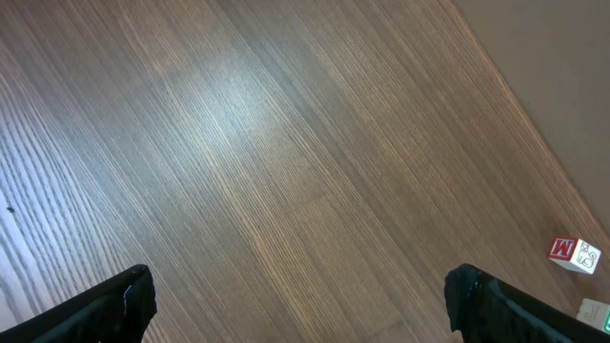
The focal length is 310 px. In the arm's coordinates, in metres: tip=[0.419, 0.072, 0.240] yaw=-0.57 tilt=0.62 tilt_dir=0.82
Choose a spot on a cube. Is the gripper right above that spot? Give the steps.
Cube: pixel (573, 252)
Spot straight below the gripper: (275, 236)
Error right in the picture ≈ 0.337 m
Error up in the picture ≈ -0.017 m
Picture right, in the arm's axes = (cos(yaw), sin(yaw)) = (cos(-0.57), sin(-0.57)) = (0.842, -0.540)
Picture up, in the arm's axes = (-sin(yaw), cos(yaw)) = (0.540, 0.842)
Move = error right · picture right + error up · picture up = 0.337 · (0.842, -0.540) + (-0.017) · (0.540, 0.842) = (0.275, -0.196) m
New position = tip + move = (0.419, 0.072) + (0.275, -0.196) = (0.694, -0.124) m
Length of the move = √(0.275² + (-0.196)²) = 0.338 m
Lined up (within 0.02 m)? 0.338 ≥ 0.02, so no
